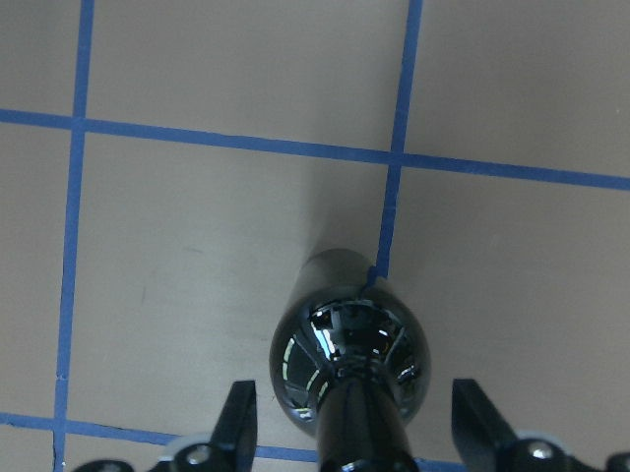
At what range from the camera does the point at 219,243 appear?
0.352 meters

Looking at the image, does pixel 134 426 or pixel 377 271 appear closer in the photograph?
pixel 377 271

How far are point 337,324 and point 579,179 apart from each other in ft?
0.852

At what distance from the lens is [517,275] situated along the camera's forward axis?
35.3cm

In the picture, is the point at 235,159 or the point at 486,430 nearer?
the point at 486,430

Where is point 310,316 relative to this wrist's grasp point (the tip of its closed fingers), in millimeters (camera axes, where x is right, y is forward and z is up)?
(-16, 34, 24)

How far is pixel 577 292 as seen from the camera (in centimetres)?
35.4

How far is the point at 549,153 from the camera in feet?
1.130

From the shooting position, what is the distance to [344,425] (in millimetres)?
136

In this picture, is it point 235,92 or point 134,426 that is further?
point 134,426

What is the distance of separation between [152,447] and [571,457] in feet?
1.136

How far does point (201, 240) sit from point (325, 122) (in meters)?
0.131

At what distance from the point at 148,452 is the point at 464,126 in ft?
1.178

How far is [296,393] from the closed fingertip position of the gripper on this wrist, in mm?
36

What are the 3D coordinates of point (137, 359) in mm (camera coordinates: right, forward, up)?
(-144, 361, -99)

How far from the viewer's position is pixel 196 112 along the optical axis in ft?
1.127

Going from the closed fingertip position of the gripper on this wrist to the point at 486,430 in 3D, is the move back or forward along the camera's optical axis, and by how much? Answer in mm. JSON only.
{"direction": "back", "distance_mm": 38}

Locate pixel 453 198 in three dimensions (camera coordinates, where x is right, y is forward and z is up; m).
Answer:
(0.102, 0.348, 0.028)

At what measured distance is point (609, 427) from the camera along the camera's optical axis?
0.364 m

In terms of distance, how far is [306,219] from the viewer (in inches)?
13.78

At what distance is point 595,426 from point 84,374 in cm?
41.1

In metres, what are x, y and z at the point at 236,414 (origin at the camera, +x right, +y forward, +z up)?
(-0.024, 0.130, -0.051)

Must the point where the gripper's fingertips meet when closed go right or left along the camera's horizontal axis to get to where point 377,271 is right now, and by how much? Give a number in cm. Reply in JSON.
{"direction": "right", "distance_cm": 3.2}

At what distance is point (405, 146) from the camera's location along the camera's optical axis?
34.5 cm

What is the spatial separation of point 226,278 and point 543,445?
27.7 centimetres
